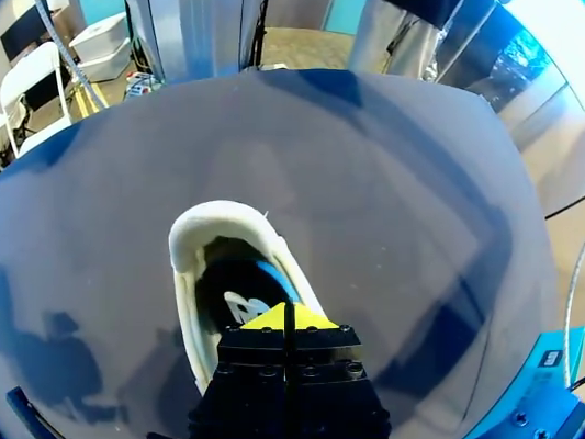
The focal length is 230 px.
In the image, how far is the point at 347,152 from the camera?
10.18 inches

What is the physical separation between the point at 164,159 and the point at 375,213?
0.773 ft

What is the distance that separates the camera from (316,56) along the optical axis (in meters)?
1.511

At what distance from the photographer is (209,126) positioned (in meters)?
0.237

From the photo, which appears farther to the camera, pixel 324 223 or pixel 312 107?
pixel 312 107

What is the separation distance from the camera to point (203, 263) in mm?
108

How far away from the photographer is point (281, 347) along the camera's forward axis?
7.4cm

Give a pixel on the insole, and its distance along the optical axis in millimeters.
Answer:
[231, 304], 117 millimeters

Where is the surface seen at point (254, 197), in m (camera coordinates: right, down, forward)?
(-0.037, -0.022, 0.220)

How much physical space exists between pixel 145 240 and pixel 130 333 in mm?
91

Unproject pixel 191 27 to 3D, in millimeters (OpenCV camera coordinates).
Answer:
(-230, -436, 355)

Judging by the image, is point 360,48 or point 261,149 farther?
point 360,48

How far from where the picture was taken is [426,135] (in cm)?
30.4

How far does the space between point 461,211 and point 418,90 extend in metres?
0.249

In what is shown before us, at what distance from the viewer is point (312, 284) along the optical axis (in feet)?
0.667

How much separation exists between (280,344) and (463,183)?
0.361 m

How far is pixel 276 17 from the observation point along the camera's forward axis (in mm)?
1501
